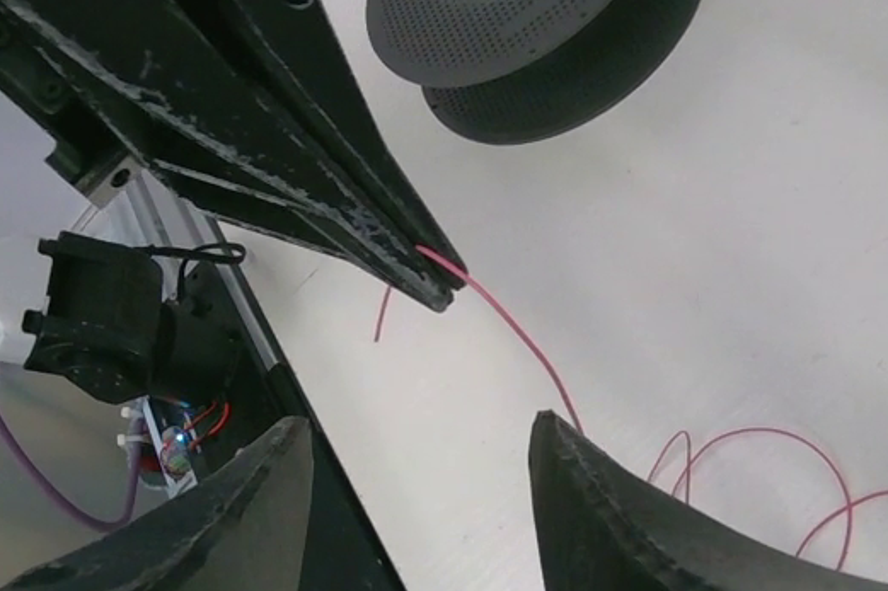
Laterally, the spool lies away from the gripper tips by 5.9 cm to the right.
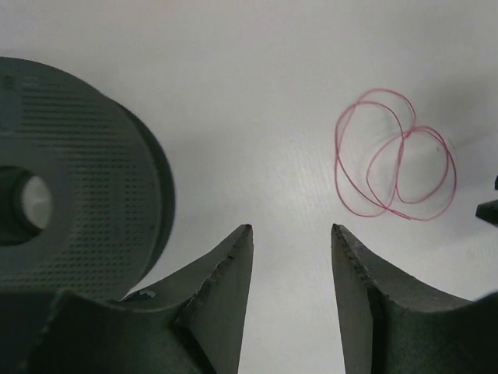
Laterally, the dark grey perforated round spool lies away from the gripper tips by 16.8 cm to the left.
